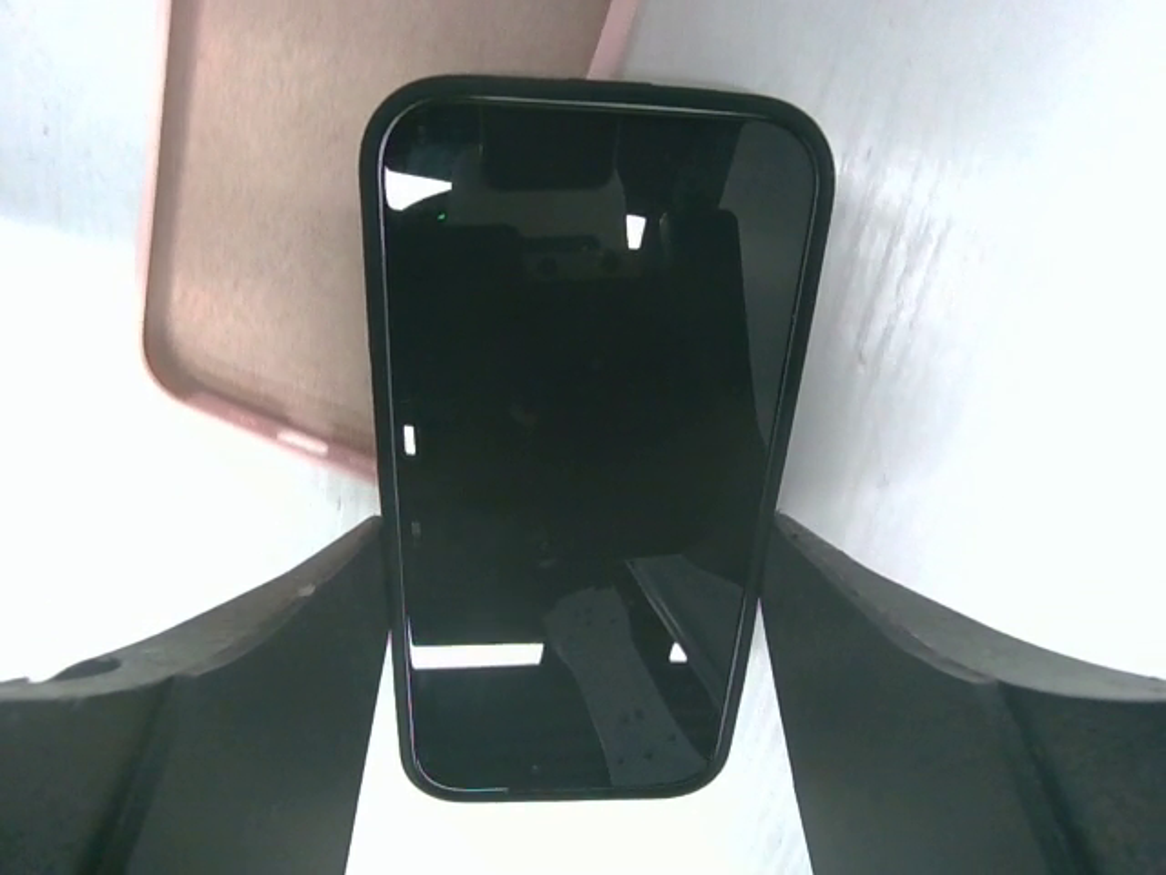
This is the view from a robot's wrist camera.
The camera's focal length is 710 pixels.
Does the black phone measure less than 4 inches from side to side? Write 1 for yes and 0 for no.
1
